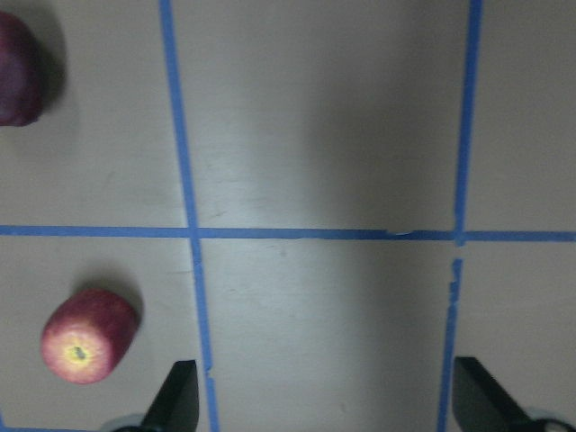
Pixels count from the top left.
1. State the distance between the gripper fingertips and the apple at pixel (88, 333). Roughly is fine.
27 centimeters
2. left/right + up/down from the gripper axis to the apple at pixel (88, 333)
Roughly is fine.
left: 19 centimeters / down: 6 centimeters
